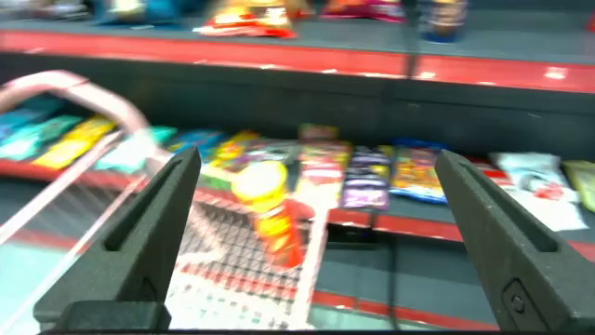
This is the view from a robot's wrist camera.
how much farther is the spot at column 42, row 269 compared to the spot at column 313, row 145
0.33 m

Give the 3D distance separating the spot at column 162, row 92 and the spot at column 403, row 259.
1.05 m

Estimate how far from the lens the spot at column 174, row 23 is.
0.63 m

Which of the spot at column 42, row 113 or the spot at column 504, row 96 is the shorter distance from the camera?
the spot at column 504, row 96

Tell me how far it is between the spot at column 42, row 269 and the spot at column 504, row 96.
1.86 m

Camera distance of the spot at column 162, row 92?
0.99 m

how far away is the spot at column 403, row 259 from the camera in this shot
1.15 m

